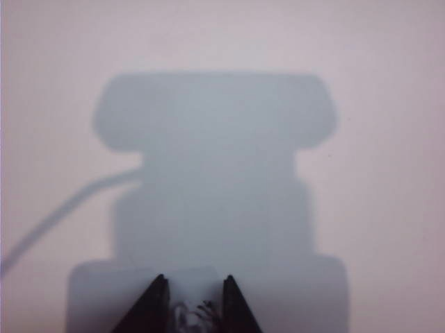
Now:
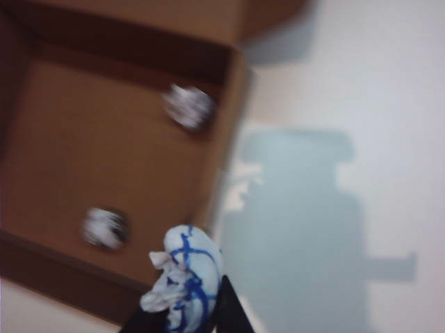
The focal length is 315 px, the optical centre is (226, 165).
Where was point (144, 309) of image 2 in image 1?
on the gripper
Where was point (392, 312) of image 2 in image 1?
out of view
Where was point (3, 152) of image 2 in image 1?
out of view
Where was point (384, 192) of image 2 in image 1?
[65, 103]
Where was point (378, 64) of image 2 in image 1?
out of view
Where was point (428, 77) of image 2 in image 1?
out of view
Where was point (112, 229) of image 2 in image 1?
out of view
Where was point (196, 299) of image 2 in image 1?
moved
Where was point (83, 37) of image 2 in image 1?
out of view
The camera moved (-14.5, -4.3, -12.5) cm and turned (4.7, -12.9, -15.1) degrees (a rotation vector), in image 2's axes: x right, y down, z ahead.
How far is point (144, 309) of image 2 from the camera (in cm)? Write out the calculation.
In image 1: it moves with the camera, so can't triangulate
Depth by eye ≈ 8.0 cm
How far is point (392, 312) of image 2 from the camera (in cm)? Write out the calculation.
In image 1: out of view, so can't triangulate
Depth by eye ≈ 23.2 cm
